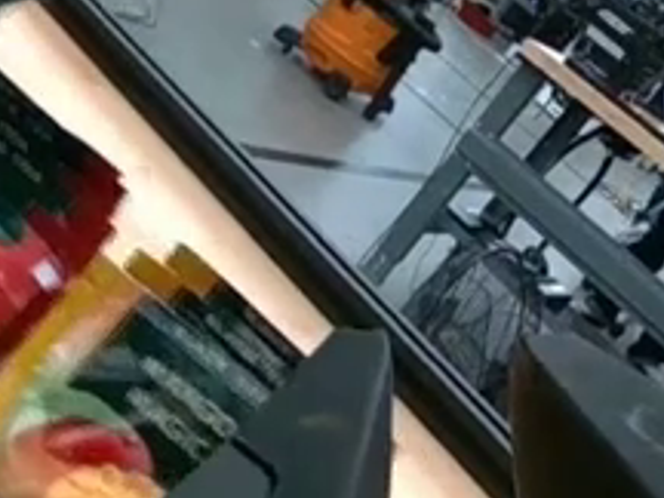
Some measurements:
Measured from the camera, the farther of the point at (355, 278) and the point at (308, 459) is the point at (355, 278).
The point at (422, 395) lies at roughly 41.5 centimeters from the camera.
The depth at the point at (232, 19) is 404.9 centimeters.
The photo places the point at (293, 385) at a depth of 8.8 centimeters.
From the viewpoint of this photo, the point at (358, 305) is 43.5 centimeters away.
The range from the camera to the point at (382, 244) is 284.8 centimeters.
